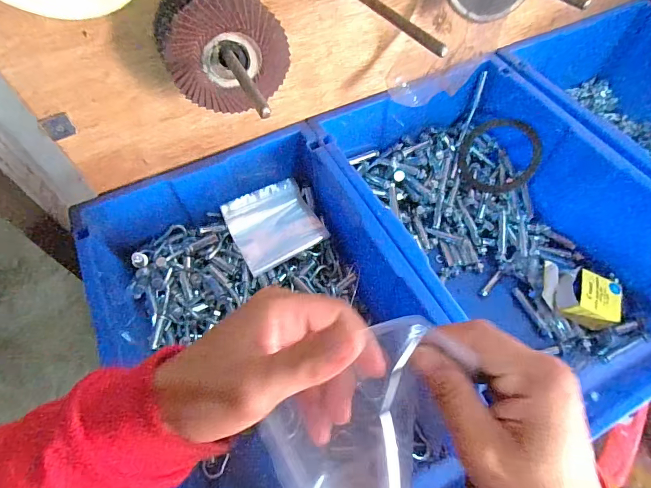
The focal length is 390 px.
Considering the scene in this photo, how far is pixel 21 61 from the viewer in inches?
11.70

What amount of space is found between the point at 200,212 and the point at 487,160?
430 millimetres

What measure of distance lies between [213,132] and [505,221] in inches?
16.13

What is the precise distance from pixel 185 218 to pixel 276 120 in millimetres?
171

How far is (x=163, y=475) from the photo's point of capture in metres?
0.243

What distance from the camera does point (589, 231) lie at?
1.714ft

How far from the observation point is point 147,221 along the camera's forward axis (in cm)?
46.9

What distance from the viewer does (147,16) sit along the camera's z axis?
12.55 inches

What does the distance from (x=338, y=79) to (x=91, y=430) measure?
16.51 inches

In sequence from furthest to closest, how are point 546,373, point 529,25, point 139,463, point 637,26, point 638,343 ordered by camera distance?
point 637,26
point 529,25
point 638,343
point 139,463
point 546,373

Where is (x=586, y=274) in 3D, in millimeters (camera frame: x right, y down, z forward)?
(317, 37, 479)

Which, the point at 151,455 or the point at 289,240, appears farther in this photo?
the point at 289,240

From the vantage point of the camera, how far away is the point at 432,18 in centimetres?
43.6

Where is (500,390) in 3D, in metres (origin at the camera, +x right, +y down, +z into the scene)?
(0.094, 0.079, 0.212)

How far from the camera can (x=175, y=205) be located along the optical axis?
480mm

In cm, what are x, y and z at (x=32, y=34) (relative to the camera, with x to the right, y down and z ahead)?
(-22.7, -16.2, 28.8)

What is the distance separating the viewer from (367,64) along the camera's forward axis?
18.30 inches

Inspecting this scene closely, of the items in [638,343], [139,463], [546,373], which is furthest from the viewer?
[638,343]

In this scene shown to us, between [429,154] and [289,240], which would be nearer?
[289,240]

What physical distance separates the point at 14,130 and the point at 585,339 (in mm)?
658

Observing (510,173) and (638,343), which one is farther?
(510,173)

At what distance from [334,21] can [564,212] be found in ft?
1.303

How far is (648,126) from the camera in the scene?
25.74 inches
